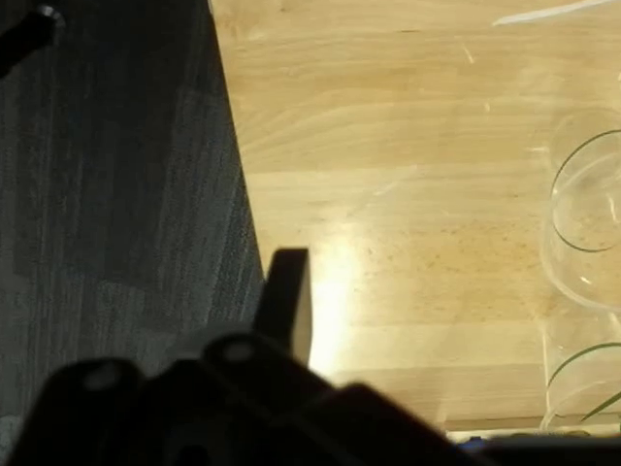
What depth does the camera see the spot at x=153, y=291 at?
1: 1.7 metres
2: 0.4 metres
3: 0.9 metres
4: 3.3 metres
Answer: 1
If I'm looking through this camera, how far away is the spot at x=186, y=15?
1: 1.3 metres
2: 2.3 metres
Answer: 1
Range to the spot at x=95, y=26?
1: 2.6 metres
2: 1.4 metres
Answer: 2
